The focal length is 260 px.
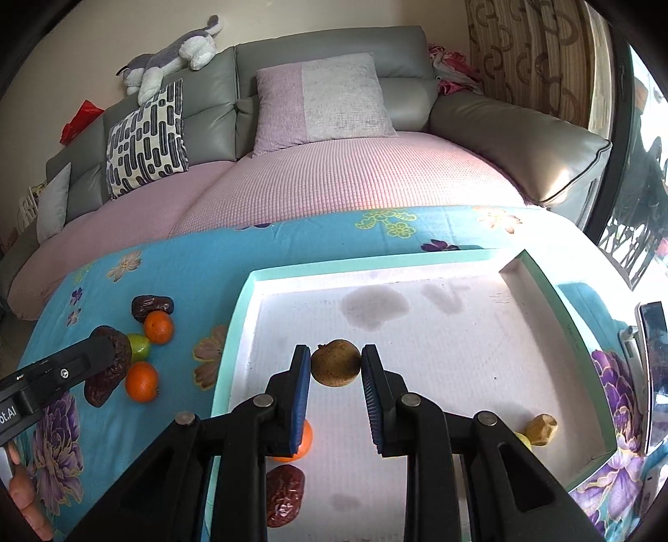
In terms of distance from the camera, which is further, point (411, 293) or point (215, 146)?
point (215, 146)

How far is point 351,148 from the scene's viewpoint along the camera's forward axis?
0.54 m

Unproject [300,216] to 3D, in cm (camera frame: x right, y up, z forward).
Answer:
(-5.1, 11.2, 39.5)

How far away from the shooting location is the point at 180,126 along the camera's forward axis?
67.5cm

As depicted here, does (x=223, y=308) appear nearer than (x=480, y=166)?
Yes

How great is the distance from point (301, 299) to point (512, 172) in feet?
1.72

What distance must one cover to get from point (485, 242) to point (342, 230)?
0.608 feet

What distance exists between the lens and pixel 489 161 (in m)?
0.48

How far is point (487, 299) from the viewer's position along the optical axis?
8.64 inches

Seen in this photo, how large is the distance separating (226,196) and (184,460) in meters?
0.50

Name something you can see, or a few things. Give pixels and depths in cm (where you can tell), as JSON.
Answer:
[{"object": "date", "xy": [284, 494], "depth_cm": 10.8}, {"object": "grey sofa", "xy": [334, 179], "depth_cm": 43.2}, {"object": "white tray", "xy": [459, 342], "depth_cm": 19.3}, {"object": "round brown fruit", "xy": [336, 364], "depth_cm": 12.1}, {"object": "phone", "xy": [656, 367]}]

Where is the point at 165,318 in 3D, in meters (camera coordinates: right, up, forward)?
(-0.178, -0.034, 0.229)

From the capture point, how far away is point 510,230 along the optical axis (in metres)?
0.29

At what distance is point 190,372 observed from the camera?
0.665 feet

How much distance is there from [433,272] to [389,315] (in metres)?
0.07

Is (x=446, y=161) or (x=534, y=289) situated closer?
(x=534, y=289)

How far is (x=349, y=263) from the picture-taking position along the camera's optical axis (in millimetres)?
236

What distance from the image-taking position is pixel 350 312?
0.23 m
